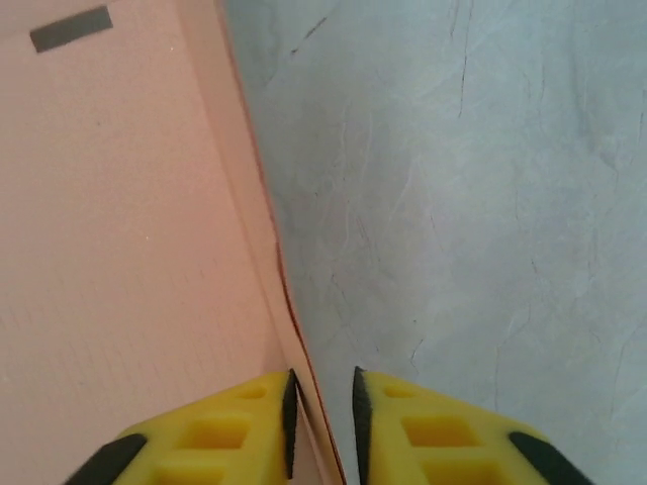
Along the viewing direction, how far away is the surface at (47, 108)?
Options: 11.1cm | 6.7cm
11.1cm
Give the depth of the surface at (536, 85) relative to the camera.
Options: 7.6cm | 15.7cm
15.7cm
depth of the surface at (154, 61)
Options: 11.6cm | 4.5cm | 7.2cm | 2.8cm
11.6cm
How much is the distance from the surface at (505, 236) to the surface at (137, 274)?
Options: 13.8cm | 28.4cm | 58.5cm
13.8cm
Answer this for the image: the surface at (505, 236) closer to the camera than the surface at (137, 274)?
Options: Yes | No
No
